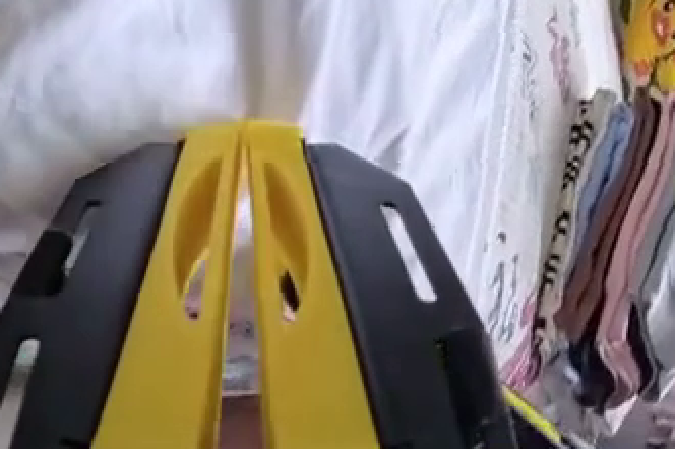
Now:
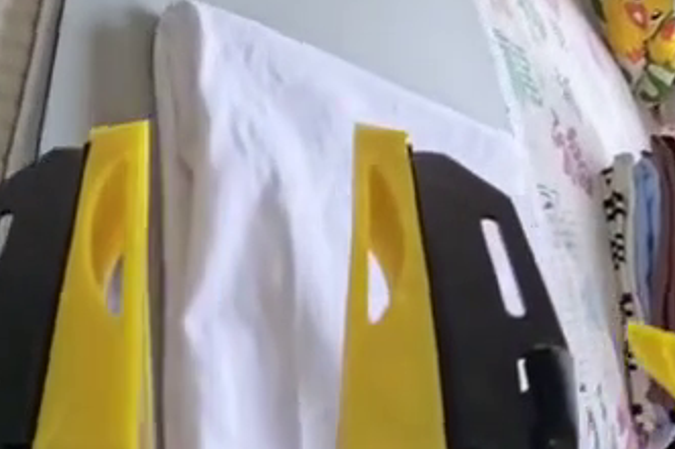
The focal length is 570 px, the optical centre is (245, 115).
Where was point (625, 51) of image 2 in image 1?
[633, 60]
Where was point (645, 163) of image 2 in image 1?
[625, 108]
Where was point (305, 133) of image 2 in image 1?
out of view
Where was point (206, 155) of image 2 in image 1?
out of view
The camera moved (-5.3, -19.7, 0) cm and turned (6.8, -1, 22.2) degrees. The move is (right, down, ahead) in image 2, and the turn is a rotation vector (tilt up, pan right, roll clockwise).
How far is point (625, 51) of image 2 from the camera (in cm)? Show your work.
In image 1: (633, 60)
Lens distortion: too large to triangulate
Depth ~ 122.5 cm
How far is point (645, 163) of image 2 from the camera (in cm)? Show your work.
In image 1: (625, 108)
Lens distortion: too large to triangulate
Depth ~ 67.5 cm
